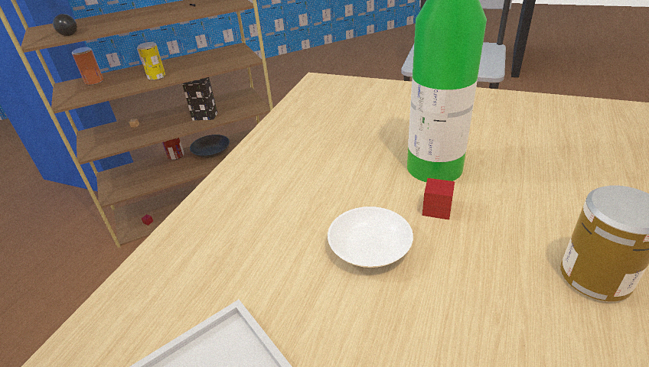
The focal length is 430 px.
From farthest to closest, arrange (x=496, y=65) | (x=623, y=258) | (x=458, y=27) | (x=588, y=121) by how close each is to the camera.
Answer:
(x=496, y=65)
(x=588, y=121)
(x=458, y=27)
(x=623, y=258)

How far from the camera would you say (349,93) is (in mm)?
925

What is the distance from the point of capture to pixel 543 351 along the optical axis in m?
0.428

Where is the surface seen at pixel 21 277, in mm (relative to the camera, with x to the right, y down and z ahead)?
(-1200, 374, 1693)

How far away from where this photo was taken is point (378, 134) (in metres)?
0.783

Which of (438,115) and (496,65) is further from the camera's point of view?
(496,65)

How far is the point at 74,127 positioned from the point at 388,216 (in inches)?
63.16

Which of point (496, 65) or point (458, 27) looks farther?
point (496, 65)

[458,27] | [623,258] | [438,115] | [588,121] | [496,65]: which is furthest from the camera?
[496,65]

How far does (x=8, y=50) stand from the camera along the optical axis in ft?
5.684

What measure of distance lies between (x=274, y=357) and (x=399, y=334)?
0.133m

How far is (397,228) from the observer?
0.565m

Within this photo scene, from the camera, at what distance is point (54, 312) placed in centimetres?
154.6

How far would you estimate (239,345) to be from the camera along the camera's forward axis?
1.488 ft

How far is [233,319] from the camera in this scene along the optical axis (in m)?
0.479

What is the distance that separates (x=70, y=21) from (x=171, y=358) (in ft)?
4.272

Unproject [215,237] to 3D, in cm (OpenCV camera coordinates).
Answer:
(-15.1, 7.5, 59.3)

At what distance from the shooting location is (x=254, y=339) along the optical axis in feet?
1.504

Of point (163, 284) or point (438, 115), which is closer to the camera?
point (163, 284)

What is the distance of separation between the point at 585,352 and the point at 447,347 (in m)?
0.134

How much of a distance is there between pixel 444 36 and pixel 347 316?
353 mm

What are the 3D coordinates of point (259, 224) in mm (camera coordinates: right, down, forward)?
(-93, 58, 608)

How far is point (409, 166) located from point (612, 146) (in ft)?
1.120
